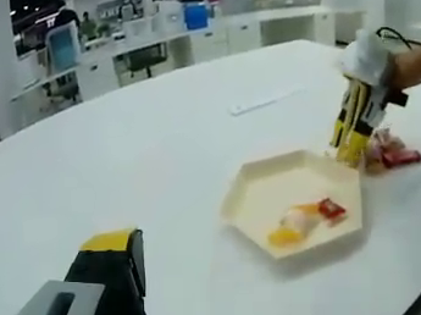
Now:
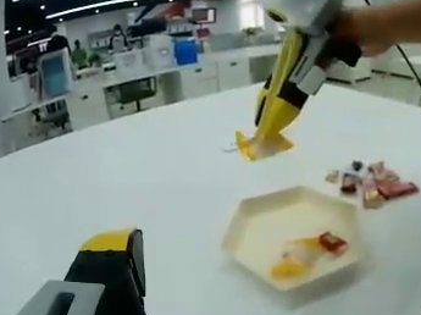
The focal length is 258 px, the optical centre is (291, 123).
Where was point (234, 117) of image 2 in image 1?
[243, 81]
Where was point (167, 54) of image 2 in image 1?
[177, 20]
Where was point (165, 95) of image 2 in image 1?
[175, 60]
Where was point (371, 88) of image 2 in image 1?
hidden
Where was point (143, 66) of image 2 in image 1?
[152, 33]
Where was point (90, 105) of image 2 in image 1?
[100, 75]
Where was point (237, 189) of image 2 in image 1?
[240, 153]
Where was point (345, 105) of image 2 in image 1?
hidden
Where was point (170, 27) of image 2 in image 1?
out of view
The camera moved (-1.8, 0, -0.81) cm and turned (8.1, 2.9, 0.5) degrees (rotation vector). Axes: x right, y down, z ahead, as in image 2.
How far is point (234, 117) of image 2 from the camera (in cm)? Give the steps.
In image 1: (243, 81)
Lens distortion: small
Without the rotation = (243, 81) rotated by (-8.1, -2.9, -0.5) degrees = (230, 118)
Disparity in x = 230 − 234 = -4 px, too small to triangulate
Estimated depth ≈ 92.4 cm
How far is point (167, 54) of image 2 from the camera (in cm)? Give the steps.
In image 1: (177, 20)
Lens distortion: too large to triangulate
Estimated depth ≈ 236.1 cm
